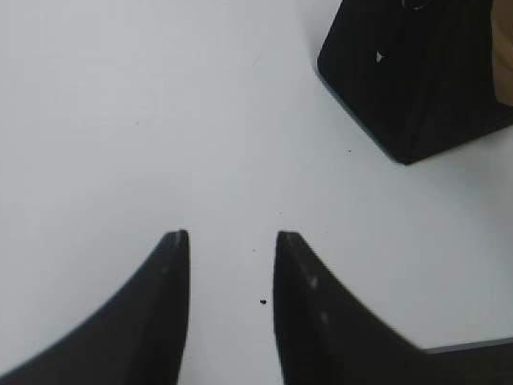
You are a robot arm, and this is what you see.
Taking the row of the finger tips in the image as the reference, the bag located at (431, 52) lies above it.
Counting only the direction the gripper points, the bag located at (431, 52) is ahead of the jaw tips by 25.3 cm.
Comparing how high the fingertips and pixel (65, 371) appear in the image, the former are higher.
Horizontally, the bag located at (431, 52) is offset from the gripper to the right.
